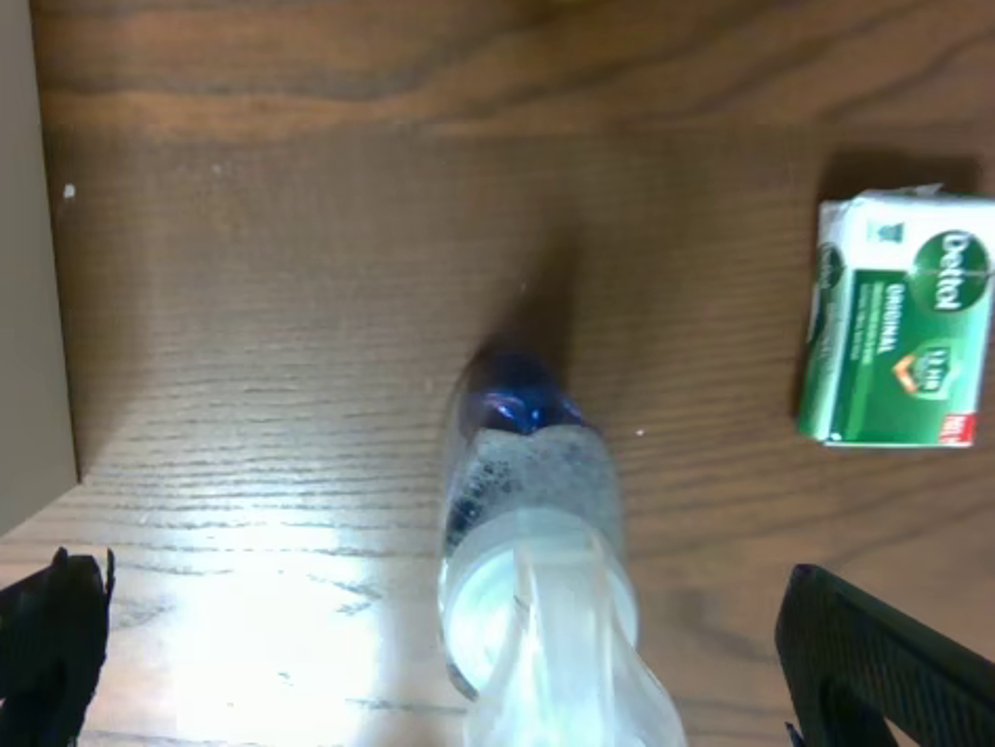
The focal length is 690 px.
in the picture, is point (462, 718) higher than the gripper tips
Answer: no
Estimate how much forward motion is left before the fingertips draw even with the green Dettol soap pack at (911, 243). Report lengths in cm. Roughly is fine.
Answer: 15
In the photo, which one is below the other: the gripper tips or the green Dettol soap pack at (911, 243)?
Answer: the gripper tips
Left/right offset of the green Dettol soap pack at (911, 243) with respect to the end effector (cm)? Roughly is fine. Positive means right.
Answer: 16
